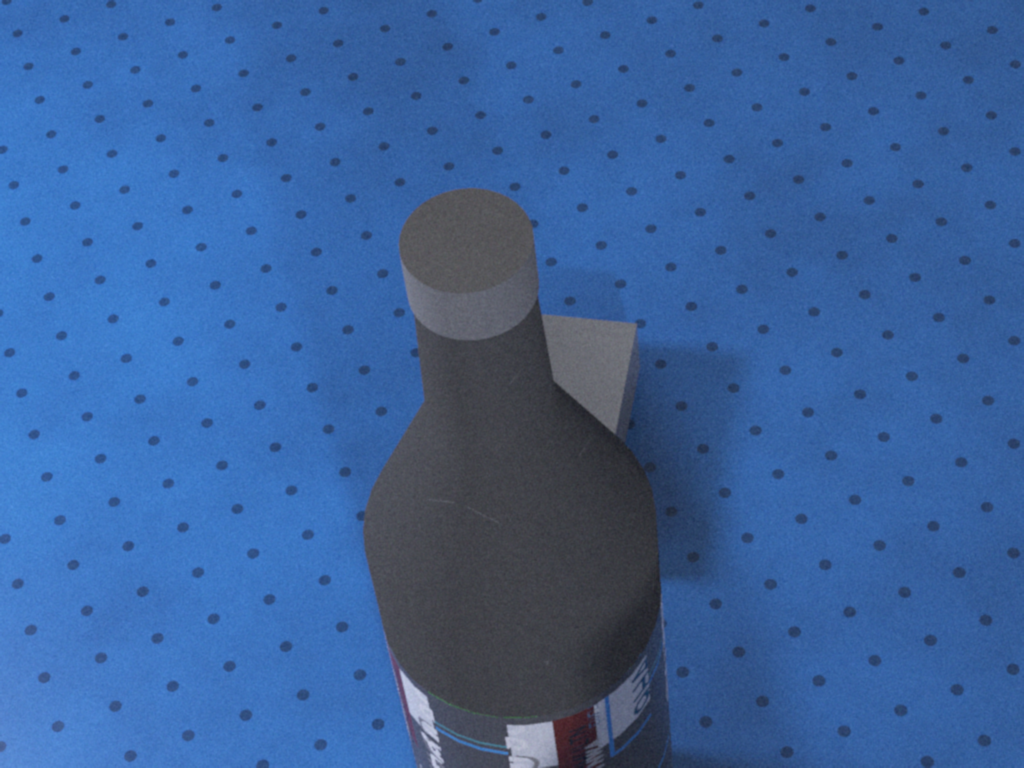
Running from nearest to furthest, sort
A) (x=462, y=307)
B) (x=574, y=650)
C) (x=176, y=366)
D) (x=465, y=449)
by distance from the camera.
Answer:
(x=462, y=307) < (x=465, y=449) < (x=574, y=650) < (x=176, y=366)

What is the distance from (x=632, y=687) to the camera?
0.667 metres

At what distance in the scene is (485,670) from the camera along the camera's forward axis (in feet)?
2.079

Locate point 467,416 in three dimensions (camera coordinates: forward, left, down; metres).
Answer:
(0.582, 0.010, 0.008)

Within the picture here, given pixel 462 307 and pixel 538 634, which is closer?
pixel 462 307

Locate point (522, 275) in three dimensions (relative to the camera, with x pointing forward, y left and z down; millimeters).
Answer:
(550, -2, -24)

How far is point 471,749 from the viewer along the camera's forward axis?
26.52 inches

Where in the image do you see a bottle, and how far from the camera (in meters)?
(511, 527), 0.605 meters

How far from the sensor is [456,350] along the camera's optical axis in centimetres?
56.3

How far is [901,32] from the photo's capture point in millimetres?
987

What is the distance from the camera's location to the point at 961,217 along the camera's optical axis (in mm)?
930

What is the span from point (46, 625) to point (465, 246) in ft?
1.178

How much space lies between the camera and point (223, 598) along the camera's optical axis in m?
0.859

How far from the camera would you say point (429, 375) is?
1.901 ft

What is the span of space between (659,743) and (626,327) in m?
0.207

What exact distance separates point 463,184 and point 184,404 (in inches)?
5.52

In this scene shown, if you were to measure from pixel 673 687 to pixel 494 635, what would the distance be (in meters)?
0.214

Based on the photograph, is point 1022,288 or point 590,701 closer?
point 590,701
